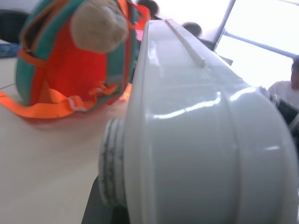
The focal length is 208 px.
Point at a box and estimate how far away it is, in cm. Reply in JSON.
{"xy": [199, 152], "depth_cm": 5.1}
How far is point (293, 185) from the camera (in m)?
0.05
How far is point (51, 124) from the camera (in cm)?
36.5
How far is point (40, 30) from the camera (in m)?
0.32
